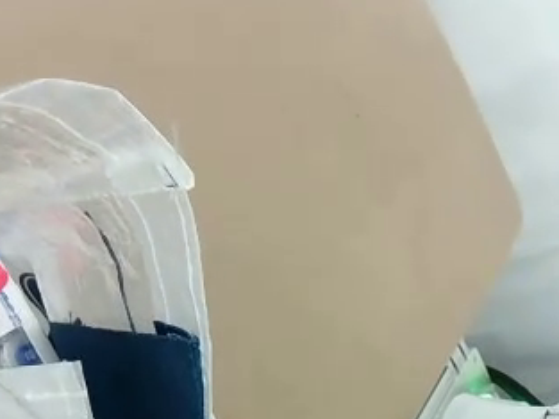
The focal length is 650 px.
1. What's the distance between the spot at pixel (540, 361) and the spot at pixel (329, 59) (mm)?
My estimate is 1277 millimeters.
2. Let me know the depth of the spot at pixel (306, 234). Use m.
0.520 meters, roughly.
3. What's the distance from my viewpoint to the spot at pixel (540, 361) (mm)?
1561 millimeters from the camera.
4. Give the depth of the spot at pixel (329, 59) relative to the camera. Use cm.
About 57.9 centimeters.
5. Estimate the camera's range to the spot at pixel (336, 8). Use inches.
23.6 inches from the camera.
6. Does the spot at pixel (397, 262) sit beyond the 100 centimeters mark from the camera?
Nope.
